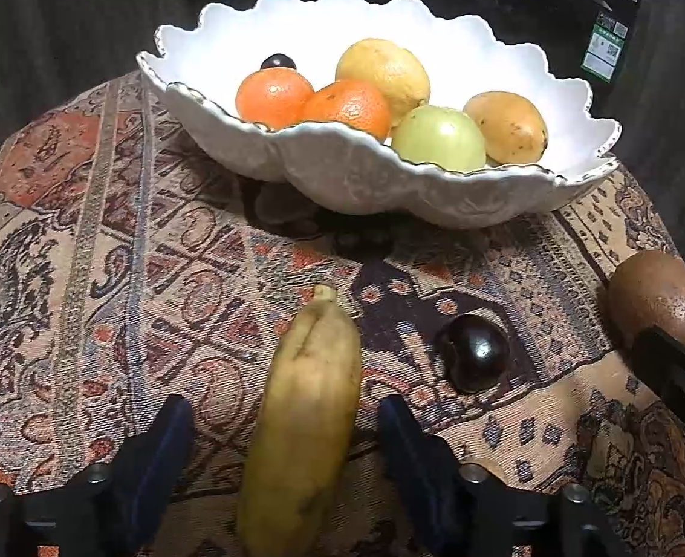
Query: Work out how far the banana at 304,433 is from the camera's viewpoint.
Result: around 0.094m
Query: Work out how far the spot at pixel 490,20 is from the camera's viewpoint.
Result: around 0.344m
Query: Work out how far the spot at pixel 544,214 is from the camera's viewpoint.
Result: around 0.205m
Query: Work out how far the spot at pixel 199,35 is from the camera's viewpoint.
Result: around 0.205m
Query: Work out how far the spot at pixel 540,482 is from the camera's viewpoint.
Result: around 0.111m
